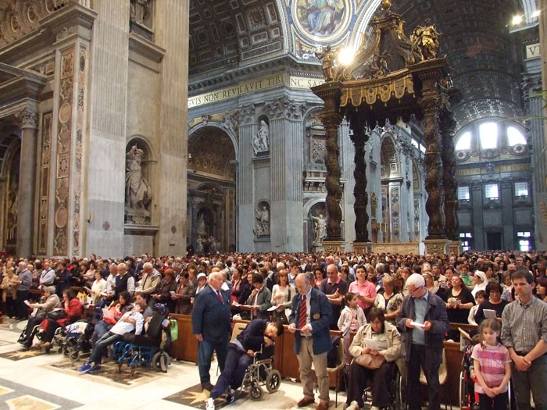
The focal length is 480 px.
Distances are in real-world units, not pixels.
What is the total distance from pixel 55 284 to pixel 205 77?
69.4ft

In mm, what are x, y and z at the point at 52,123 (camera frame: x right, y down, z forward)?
(-6551, -2412, 14156)

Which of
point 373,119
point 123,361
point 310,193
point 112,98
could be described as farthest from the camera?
point 310,193

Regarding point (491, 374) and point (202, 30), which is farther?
point (202, 30)

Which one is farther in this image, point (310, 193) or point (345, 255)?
point (310, 193)

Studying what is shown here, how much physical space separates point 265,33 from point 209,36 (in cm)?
387

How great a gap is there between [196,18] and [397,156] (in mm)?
16157

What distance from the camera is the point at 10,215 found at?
17578 millimetres

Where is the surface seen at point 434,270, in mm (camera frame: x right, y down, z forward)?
(2875, 1170, 8500)

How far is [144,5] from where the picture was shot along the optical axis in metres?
16.1

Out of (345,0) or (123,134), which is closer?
(123,134)

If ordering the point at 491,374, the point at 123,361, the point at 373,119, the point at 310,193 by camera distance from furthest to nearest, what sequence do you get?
the point at 310,193 > the point at 373,119 > the point at 123,361 > the point at 491,374

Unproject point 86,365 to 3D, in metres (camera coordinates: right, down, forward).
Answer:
(-2.58, 2.22, 6.58)

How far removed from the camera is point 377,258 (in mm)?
13859

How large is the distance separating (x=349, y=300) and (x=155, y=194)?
11037 millimetres

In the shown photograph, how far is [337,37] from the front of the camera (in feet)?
88.3

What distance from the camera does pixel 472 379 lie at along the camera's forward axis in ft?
14.9

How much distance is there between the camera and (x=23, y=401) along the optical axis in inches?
212

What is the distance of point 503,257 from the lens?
597 inches

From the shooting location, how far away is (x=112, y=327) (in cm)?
689

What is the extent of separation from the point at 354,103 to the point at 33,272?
36.2 feet

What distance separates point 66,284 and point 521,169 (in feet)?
152

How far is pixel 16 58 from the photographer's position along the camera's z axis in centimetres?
1645
